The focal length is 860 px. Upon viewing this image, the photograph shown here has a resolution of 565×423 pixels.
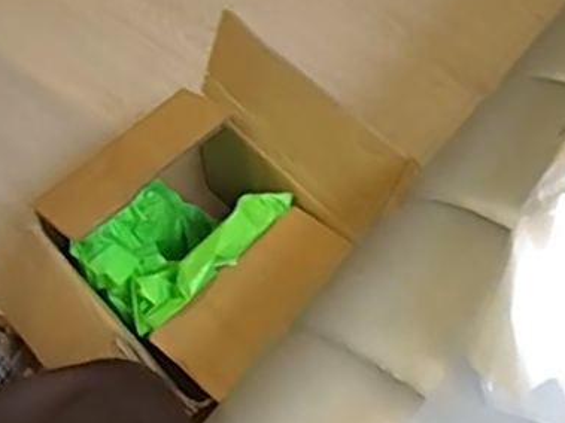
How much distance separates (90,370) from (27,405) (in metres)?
0.045

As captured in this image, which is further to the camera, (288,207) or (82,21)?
(82,21)

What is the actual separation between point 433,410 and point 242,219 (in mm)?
379

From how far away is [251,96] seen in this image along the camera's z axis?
87.8cm

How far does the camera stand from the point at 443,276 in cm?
62.2

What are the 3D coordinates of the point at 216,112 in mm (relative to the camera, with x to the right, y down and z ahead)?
(-65, -98, 856)

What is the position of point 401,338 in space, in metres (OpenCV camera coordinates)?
(0.082, 0.088, 0.598)

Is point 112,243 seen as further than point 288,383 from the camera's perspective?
Yes

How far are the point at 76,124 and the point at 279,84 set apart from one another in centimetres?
57.5

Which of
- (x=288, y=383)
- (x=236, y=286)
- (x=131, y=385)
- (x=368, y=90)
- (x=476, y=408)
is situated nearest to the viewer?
(x=476, y=408)

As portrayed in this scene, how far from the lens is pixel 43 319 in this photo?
0.869 metres

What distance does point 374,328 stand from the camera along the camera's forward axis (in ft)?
2.007

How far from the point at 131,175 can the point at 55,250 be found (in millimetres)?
108

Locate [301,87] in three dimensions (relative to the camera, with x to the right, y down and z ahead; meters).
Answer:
(0.019, -0.120, 0.834)

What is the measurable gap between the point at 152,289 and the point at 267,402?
0.277 meters

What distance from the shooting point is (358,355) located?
0.603m

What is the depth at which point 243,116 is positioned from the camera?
901mm

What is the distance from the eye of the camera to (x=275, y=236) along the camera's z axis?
0.889 metres

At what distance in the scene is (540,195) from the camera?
0.570m

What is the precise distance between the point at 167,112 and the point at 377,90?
0.540m

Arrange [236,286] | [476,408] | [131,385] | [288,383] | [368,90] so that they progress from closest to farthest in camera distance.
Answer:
[476,408]
[131,385]
[288,383]
[236,286]
[368,90]

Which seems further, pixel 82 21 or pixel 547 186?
pixel 82 21

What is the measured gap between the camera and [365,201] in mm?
838
